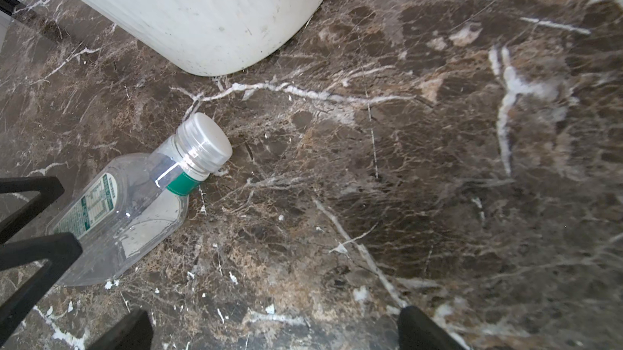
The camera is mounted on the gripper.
Question: To close the gap between the white cap at (207, 146) and the label at (92, 208) by moving only the label at (92, 208), which way should the arm slide it in the image, right or left?
Answer: right

Question: After turning the image a quarter turn clockwise, would the white cap at (207, 146) sit below or above the label at (92, 208)?
Answer: below

